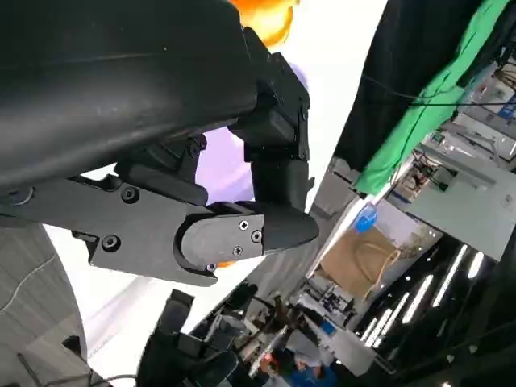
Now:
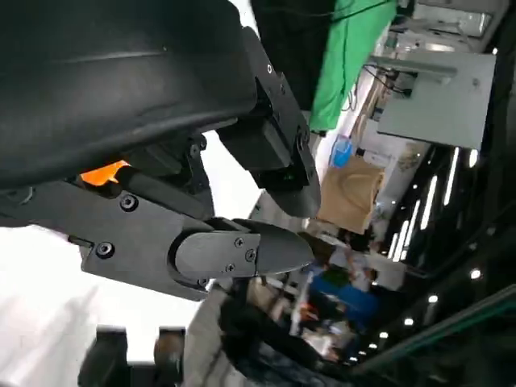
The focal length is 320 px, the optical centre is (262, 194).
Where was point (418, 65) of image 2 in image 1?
[461, 166]
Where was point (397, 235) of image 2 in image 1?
[376, 320]
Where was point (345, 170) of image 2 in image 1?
[363, 237]
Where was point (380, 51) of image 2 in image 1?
[427, 141]
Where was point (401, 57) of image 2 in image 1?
[446, 153]
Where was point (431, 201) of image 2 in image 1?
[421, 298]
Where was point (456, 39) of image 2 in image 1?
[488, 155]
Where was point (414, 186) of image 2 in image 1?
[407, 278]
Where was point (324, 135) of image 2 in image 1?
[363, 198]
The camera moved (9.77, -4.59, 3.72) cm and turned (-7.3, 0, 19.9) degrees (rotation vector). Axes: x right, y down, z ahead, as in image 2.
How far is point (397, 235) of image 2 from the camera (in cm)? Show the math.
Same point in image 1: (376, 320)
Lens distortion: small
Without the rotation = (376, 320) rotated by (7.3, 0, -19.9) degrees = (400, 232)
Parallax in x = 400 − 397 = 3 px, too small to triangulate
Depth ≈ 563.7 cm
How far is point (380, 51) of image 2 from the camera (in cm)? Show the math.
Same point in image 1: (427, 141)
Lens distortion: small
Without the rotation = (427, 141) rotated by (7.3, 0, -19.9) degrees = (398, 43)
Parallax in x = 398 − 380 = 18 px
Pixels from centre = 398 − 262 = 136 px
Depth = (focal length × move right − pixels from centre × move ahead) / parallax = (320 × 9.77 − 136 × 3.72) / 18 = (3126.4 − 505.92) / 18 = 2620.48 / 18 = 145.6 cm
